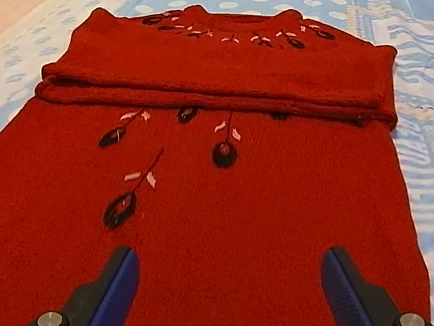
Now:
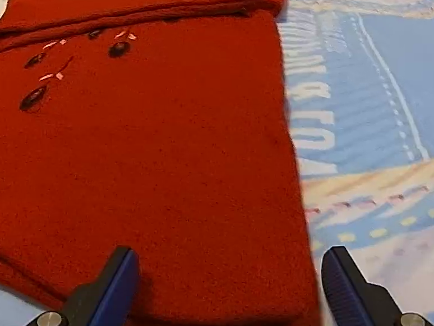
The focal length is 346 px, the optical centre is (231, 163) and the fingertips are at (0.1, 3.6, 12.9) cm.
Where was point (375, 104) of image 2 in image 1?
out of view
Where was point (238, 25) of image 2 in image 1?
[354, 140]
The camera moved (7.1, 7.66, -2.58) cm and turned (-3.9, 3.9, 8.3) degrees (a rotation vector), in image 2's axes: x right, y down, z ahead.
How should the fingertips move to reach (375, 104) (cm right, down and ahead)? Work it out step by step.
In image 1: out of view, so can't triangulate
Estimated depth ≈ 20.2 cm
Right of the camera ≈ 9.1 cm
Down from the camera ≈ -3.8 cm
From the fingertips = (right, down, depth) - fingertips = (9.1, -3.8, 20.2) - (0.1, 3.6, 12.9) = (9.0, -7.4, 7.3) cm
Would the fingertips close on that exact spot? no
